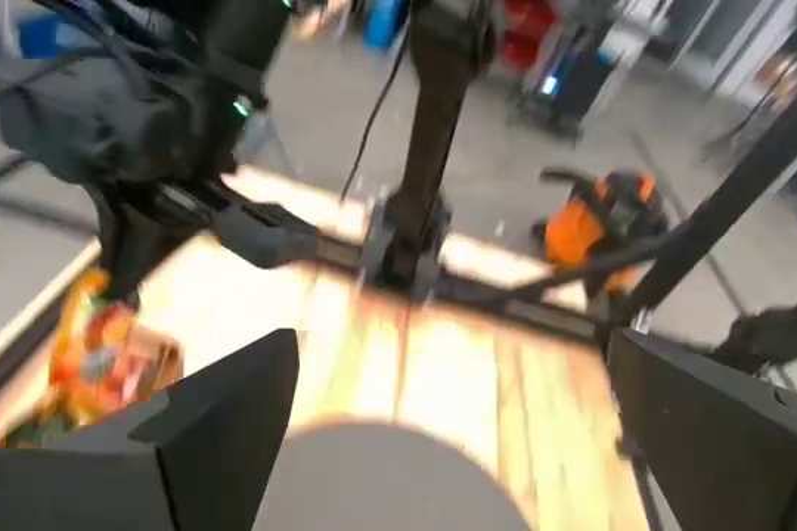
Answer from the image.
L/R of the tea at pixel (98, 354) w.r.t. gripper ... Left
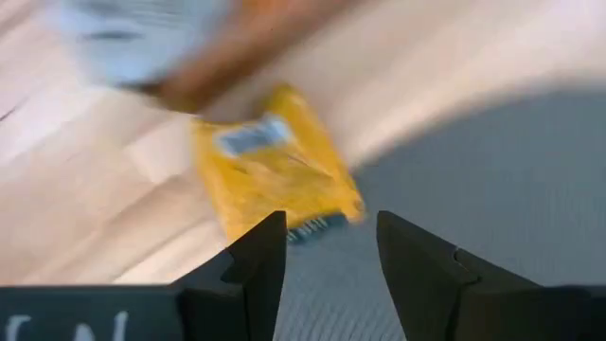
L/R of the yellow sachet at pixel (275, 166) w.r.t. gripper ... Left
